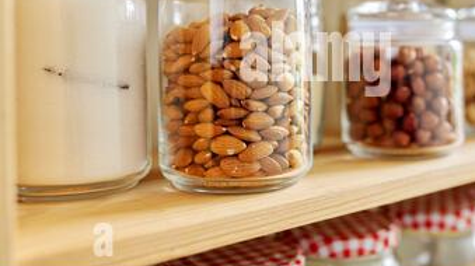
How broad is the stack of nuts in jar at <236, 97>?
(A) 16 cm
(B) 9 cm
B
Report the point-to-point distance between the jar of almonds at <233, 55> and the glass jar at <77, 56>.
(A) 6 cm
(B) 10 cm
B
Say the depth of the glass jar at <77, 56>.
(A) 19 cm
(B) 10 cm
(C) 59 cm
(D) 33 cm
C
